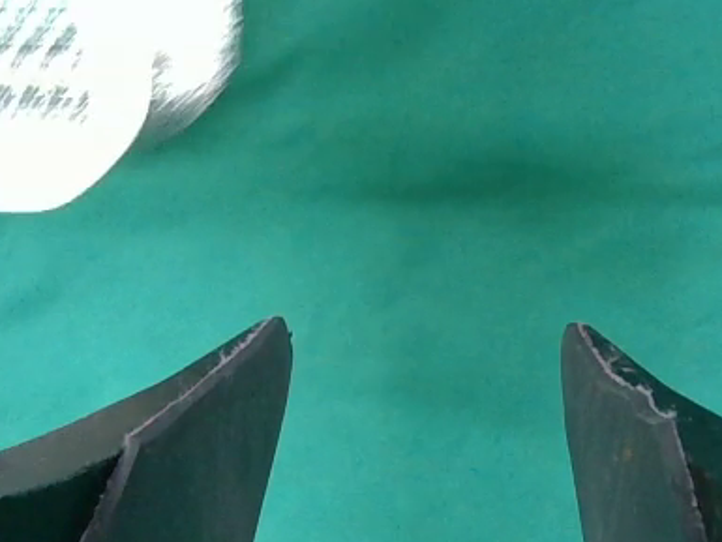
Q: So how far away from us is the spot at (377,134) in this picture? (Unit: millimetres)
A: 215mm
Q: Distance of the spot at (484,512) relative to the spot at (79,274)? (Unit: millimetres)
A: 162mm
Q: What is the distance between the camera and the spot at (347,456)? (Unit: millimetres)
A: 262mm
